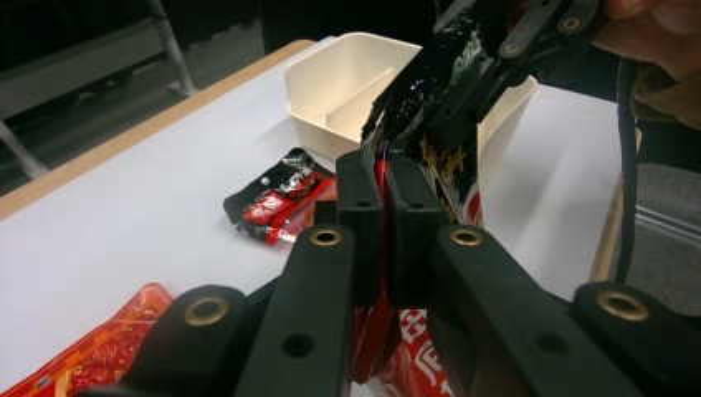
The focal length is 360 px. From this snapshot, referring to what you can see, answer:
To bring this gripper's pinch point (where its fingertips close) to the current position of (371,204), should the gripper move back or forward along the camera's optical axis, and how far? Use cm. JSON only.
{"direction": "back", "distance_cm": 2.3}

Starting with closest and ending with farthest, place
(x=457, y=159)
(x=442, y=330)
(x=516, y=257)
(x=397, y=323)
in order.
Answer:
(x=442, y=330) < (x=397, y=323) < (x=457, y=159) < (x=516, y=257)

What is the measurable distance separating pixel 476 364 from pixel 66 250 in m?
0.401

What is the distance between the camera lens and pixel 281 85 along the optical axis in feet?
1.815

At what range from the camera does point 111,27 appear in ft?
6.153

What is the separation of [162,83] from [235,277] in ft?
6.896

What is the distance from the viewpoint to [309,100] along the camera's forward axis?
1.417 ft

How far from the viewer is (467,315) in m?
0.062

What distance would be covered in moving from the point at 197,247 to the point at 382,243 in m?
0.286

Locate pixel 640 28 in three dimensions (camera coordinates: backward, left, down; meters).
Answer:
(-0.183, -0.149, -0.087)

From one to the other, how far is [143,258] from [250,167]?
14.5 cm

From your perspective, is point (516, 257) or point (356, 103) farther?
point (356, 103)

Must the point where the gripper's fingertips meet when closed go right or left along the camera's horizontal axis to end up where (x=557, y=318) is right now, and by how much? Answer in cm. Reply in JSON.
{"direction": "right", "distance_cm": 2.7}

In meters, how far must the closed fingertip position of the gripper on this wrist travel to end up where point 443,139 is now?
0.057

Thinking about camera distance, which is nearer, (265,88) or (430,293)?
(430,293)

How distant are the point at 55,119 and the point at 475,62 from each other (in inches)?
89.70

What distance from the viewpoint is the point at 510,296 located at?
0.192 feet

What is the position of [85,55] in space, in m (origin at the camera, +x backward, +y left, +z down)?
(-1.488, 1.109, -0.600)

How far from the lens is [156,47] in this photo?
1.700 meters

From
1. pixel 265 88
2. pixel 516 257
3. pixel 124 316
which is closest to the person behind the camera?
pixel 124 316

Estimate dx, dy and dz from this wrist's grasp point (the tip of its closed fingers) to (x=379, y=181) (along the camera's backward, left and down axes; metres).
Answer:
(0.003, -0.004, -0.001)

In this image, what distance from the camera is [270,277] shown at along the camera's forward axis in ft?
1.005

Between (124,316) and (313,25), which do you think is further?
(313,25)

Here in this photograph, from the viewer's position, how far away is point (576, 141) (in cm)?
42.4

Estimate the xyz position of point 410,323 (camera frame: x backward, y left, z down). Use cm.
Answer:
(-10.9, -1.8, 3.8)

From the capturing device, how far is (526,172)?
0.388m

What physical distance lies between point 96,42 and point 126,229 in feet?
5.266
